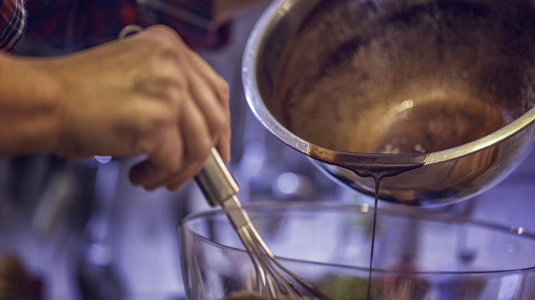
**Question:** Tell me how far into the scene the whisk near (243, 226) sits, measured from the camera. [centimetres]
**Answer:** 51.1 cm.

